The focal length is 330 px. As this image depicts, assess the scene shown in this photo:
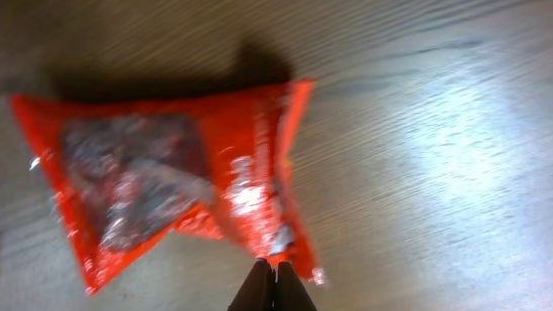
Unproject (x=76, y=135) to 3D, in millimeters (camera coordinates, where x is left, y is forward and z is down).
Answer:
(96, 153, -10)

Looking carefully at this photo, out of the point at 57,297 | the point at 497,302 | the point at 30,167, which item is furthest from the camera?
the point at 497,302

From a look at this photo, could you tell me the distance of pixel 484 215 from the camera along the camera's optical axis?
23.2cm

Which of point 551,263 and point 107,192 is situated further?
point 551,263

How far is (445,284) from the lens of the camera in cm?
26.9

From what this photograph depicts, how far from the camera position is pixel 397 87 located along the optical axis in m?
0.18

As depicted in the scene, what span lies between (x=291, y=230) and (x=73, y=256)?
16.3 centimetres

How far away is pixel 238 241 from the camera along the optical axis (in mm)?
171

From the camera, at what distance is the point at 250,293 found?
0.07 meters

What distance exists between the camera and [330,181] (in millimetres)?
208

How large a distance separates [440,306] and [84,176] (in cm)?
29.5

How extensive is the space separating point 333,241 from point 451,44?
14.4cm

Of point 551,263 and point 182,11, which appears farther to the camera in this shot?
point 551,263

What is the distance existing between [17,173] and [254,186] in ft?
0.48

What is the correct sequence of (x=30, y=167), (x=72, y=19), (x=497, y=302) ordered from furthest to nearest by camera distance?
(x=497, y=302), (x=30, y=167), (x=72, y=19)

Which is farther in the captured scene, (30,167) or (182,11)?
(30,167)

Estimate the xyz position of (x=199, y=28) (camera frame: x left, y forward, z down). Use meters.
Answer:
(0.037, 0.157, -0.061)

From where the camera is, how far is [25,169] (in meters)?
0.19

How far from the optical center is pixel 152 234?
0.17 m

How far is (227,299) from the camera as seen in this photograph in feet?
0.85

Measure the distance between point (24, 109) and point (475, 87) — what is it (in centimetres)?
23.5

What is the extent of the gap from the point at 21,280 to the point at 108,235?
133 millimetres

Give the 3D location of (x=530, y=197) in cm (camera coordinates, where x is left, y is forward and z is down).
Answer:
(-17.5, 22.6, 2.9)
